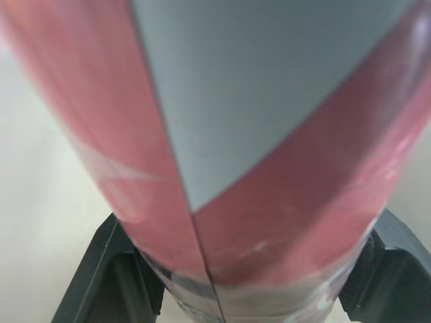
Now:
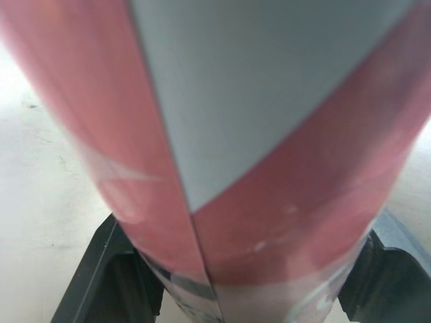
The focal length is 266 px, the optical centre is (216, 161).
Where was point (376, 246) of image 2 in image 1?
on the gripper
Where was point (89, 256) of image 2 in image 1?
on the gripper
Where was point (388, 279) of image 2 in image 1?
on the gripper
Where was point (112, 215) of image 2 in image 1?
on the gripper
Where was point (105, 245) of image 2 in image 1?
on the gripper
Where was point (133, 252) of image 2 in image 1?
on the gripper
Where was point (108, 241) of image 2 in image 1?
on the gripper
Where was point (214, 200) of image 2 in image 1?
moved
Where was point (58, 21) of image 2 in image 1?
out of view
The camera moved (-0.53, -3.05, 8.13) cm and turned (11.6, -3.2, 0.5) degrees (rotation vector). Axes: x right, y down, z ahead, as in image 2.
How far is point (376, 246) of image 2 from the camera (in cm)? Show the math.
Match in image 1: it moves with the camera, so can't triangulate
Depth by eye ~ 6.2 cm
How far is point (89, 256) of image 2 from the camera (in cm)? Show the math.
Match in image 1: it moves with the camera, so can't triangulate
Depth by eye ~ 6.2 cm
